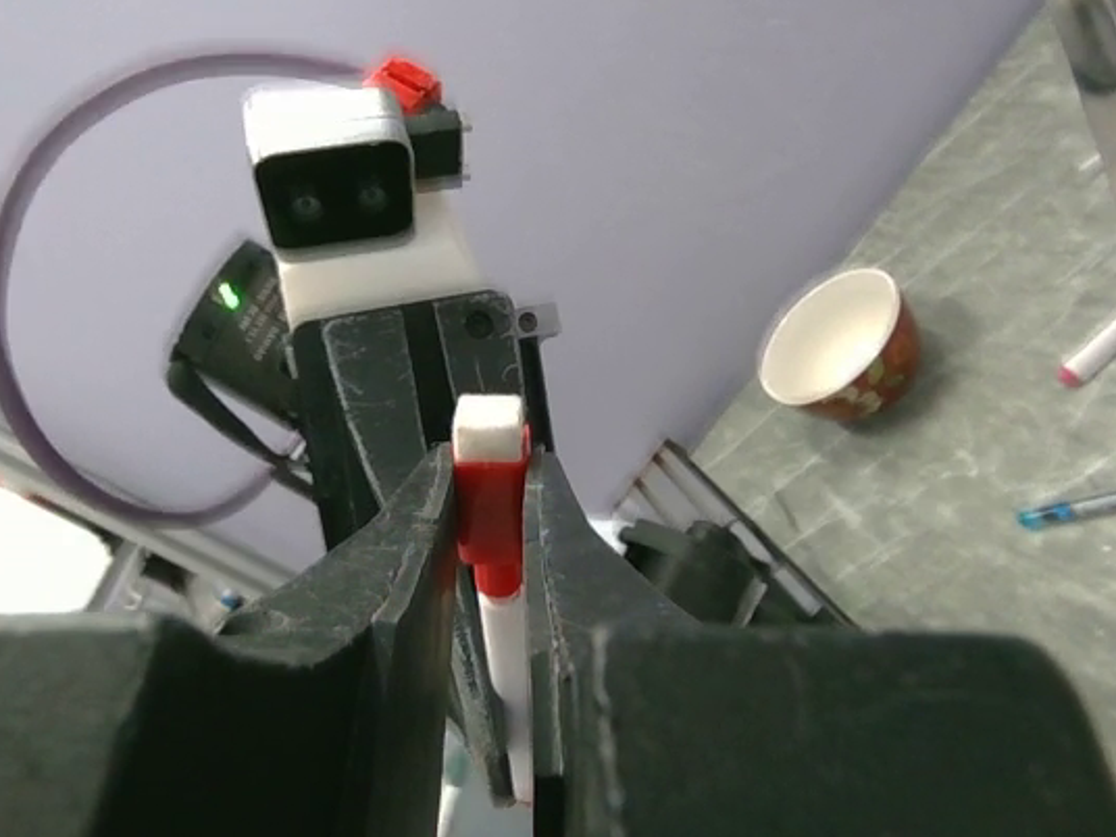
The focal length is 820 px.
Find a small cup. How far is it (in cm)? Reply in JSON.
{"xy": [825, 359], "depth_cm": 61.9}
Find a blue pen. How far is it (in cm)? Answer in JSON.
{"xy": [1033, 523], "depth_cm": 44.4}
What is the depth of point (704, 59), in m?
0.69
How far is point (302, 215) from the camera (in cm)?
22.4
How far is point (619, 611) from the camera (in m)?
0.08
